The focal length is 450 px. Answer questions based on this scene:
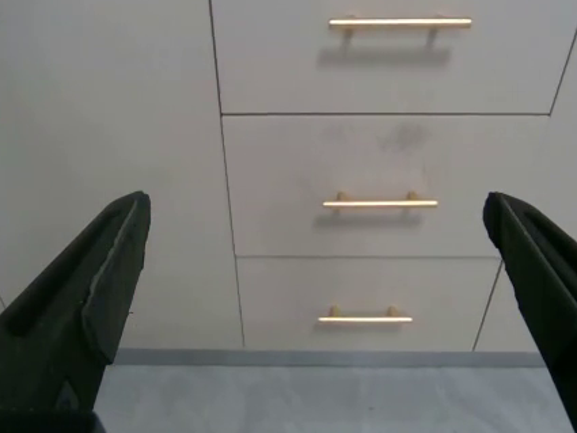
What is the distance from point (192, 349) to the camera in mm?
817

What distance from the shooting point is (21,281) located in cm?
72.3

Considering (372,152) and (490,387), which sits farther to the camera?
(490,387)

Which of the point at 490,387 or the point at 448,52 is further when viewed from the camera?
the point at 490,387

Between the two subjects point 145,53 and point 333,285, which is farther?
point 333,285

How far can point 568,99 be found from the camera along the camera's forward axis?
1.791ft

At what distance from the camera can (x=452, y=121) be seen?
1.836 feet

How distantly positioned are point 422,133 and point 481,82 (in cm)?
9.0

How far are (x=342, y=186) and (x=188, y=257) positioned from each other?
0.264m

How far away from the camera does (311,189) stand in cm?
61.7

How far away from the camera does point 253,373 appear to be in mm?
817

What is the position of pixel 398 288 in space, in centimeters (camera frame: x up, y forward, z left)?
(-11.8, 73.1, -18.0)

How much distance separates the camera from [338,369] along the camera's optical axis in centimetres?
82.9

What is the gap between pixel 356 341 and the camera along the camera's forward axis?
0.823m

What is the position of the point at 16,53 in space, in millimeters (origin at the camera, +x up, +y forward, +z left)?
(186, 502, 310)

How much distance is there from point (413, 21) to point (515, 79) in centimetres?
15.3

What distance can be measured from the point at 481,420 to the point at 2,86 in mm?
860

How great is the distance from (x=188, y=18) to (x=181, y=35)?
0.83 inches

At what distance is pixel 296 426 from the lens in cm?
74.1

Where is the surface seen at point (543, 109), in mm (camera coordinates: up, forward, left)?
(134, 552, -319)

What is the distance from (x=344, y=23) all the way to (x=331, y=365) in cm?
60.8
